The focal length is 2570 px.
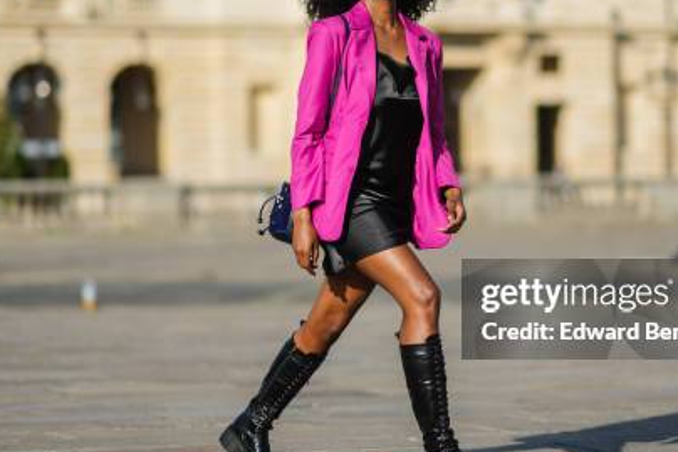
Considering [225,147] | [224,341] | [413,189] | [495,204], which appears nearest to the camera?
[413,189]

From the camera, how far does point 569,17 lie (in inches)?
3038

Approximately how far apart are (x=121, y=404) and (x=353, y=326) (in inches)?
335

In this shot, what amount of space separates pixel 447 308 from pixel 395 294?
54.9 ft

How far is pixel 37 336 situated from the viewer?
22.2m

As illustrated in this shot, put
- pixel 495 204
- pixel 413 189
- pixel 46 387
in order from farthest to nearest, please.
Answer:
pixel 495 204, pixel 46 387, pixel 413 189

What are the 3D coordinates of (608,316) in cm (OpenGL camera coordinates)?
(154, -52, -1464)

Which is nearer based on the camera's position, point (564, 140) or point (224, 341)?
point (224, 341)

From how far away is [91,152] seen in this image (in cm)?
7307

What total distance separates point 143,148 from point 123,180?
358cm

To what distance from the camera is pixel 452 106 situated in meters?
78.6

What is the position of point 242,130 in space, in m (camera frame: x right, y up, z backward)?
(-2.81, 2.78, -74.70)

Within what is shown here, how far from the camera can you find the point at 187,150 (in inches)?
2947

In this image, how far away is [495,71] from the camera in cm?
7659

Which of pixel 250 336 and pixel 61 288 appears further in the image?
pixel 61 288

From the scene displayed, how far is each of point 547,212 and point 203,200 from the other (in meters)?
8.10

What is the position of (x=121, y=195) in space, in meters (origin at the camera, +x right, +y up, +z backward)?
(-4.59, 0.64, -54.21)

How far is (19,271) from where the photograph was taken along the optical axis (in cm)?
3757

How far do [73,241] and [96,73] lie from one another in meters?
23.4

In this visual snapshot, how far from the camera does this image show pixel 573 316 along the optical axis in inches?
556

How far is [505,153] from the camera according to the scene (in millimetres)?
76738

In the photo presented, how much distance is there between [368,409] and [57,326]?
9.42 m

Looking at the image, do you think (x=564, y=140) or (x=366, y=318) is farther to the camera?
(x=564, y=140)
